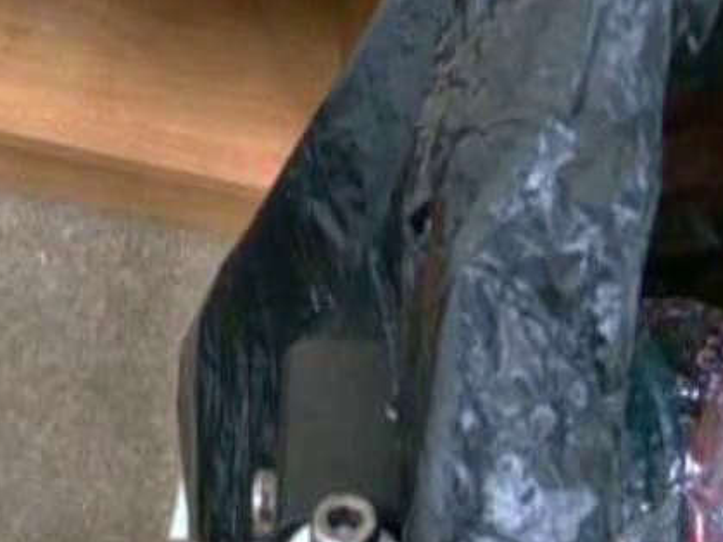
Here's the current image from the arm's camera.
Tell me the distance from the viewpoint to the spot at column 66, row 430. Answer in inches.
Looks like 23 in.
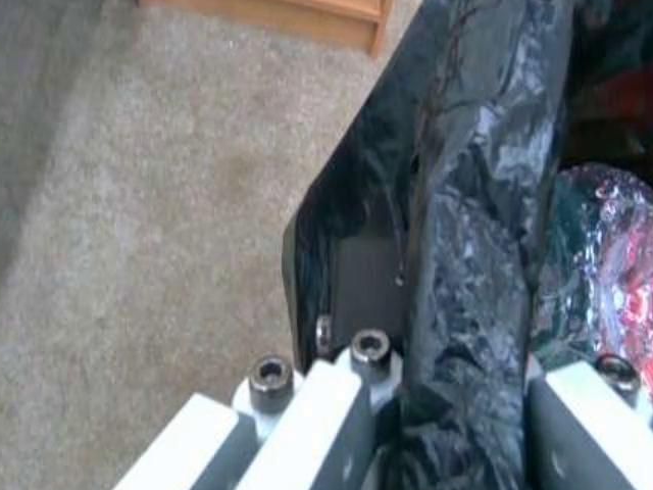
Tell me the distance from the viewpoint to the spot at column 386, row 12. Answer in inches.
Looks like 31 in.
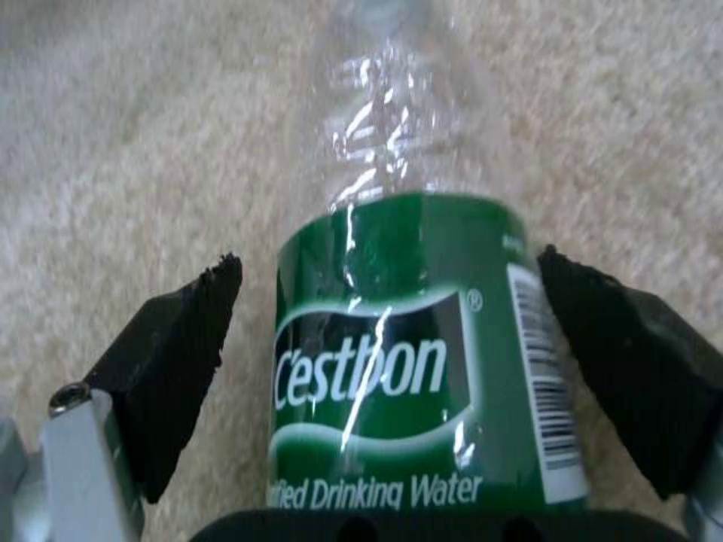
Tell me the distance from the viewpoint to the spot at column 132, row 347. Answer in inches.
Looks like 3 in.
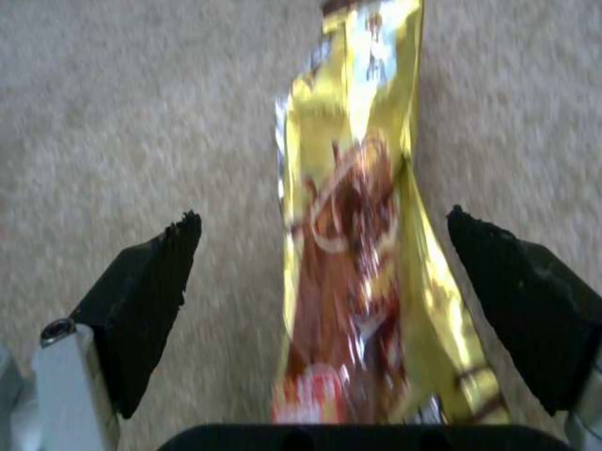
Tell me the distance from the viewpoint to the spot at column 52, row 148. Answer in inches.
Looks like 8 in.
